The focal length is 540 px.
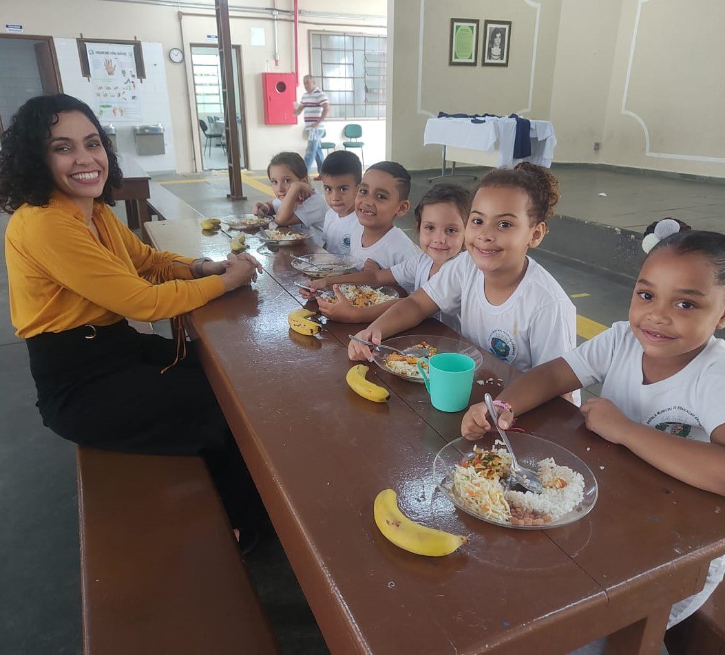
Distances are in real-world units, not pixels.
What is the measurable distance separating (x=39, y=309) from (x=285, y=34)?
10639mm

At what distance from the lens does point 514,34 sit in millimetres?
8023

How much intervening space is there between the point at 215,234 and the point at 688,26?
6679 mm

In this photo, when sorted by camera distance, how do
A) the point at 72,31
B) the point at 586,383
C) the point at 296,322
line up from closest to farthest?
1. the point at 586,383
2. the point at 296,322
3. the point at 72,31

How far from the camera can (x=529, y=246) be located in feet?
5.39

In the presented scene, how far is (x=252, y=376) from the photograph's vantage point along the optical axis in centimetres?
130

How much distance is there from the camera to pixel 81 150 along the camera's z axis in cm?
172

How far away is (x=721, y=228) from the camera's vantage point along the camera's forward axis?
166 inches

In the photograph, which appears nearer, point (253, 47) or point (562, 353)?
point (562, 353)

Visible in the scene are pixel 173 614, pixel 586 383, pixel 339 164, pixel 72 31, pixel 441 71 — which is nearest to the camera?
pixel 173 614

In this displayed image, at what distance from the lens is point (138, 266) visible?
222cm

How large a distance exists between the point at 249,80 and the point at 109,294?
1033 cm

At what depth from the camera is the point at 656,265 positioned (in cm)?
109

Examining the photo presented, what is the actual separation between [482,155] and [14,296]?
19.4 ft

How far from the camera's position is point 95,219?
1918 millimetres

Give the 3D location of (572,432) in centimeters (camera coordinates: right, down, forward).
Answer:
(41, 21, 107)

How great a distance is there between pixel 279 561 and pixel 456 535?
1.17m

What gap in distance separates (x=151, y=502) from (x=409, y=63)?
25.1 feet

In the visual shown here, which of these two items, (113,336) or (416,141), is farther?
(416,141)

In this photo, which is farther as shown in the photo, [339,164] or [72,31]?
[72,31]

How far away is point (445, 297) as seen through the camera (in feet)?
5.60

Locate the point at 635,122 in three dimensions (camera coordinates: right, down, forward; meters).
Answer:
(3.77, -2.84, 7.48)

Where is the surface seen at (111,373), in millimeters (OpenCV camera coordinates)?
(-793, 147, 1705)
